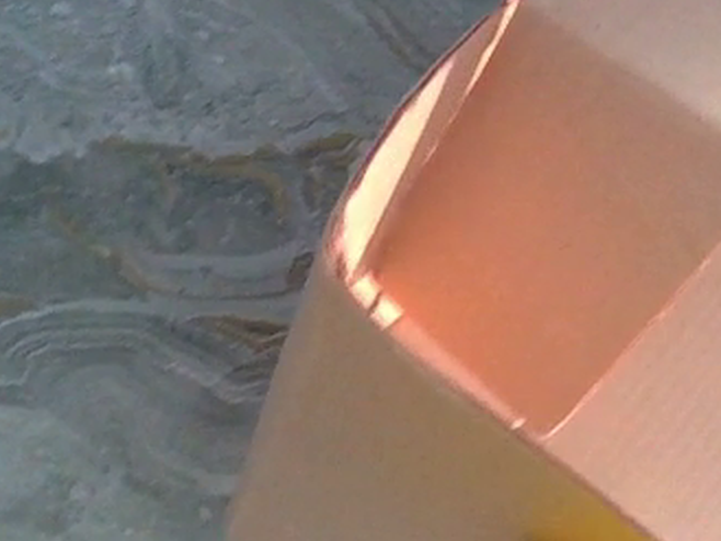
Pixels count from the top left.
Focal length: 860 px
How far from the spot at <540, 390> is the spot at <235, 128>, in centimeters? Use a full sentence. Between the spot at <235, 128> and the spot at <540, 390>, the distance is 11.3 cm.
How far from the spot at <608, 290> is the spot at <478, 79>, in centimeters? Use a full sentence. Between the spot at <478, 79> and the spot at <608, 290>, the distance is 2.9 cm.
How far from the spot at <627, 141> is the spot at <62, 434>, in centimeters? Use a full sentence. Between the spot at <62, 434> and the spot at <627, 141>, the distance is 11.7 cm.
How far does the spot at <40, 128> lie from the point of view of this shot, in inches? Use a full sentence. The depth of the spot at <40, 128> is 7.0 in.
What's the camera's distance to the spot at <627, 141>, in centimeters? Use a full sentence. The spot at <627, 141> lies at roughly 9.8 cm from the camera.
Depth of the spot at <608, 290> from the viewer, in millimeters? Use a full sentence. Relative to the camera, the spot at <608, 290> sits at a depth of 102 mm.
